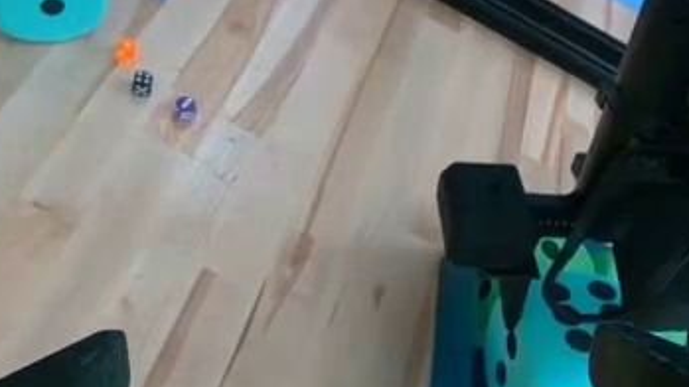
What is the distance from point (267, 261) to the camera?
466 mm

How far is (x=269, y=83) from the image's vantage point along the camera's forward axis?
22.00 inches

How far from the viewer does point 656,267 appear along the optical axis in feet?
0.896

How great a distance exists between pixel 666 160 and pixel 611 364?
0.205 m

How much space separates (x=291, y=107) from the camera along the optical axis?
55.5cm

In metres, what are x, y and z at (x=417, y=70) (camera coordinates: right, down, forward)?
(0.070, -0.118, 0.641)

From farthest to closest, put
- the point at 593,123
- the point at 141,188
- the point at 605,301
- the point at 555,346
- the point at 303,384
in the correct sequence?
the point at 593,123 > the point at 141,188 > the point at 303,384 > the point at 605,301 > the point at 555,346

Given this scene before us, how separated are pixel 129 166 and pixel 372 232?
0.193m

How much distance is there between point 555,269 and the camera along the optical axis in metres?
0.348

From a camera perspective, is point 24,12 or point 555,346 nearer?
point 555,346

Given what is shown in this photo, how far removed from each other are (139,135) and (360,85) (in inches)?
8.36

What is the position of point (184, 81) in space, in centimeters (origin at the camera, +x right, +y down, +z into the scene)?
(-13.0, -9.0, 52.5)

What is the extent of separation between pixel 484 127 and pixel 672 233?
0.368 metres

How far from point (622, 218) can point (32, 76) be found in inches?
16.18

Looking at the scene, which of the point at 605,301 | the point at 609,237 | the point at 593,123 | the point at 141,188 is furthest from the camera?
the point at 593,123

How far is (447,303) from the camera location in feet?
1.605

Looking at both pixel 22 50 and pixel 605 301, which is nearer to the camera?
pixel 605 301

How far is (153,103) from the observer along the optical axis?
50.2 cm

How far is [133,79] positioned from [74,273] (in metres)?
0.172

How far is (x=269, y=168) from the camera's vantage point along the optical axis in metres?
0.511

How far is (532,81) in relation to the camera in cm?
70.0

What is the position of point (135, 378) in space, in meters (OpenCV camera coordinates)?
(-0.131, 0.115, 0.387)

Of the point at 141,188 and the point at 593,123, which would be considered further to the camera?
the point at 593,123
